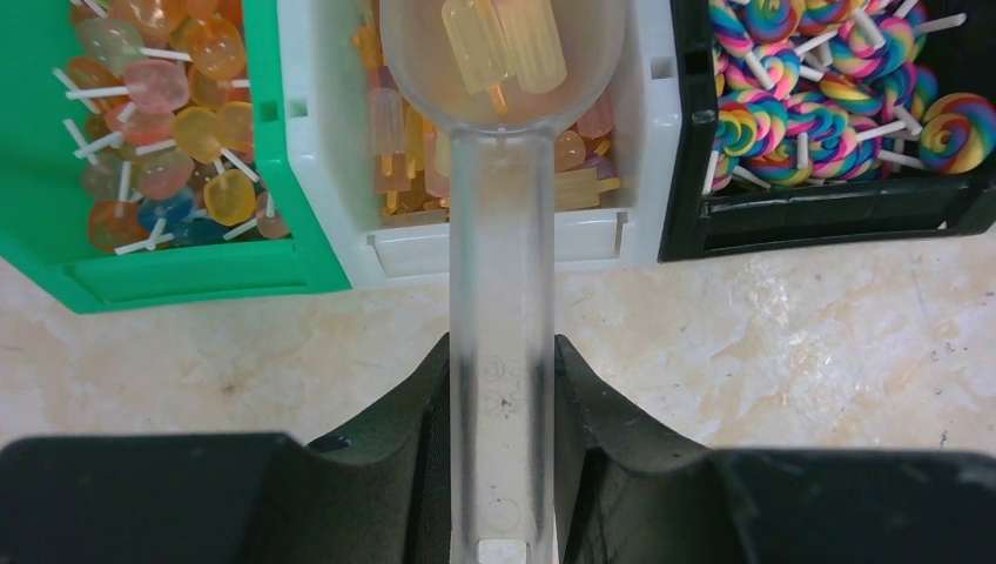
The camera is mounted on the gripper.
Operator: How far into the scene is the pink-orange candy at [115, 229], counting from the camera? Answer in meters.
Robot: 0.206 meters
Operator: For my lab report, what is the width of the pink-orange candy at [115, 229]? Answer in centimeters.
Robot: 2.0 centimeters
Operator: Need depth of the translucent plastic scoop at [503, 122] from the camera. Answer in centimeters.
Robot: 11.6 centimeters
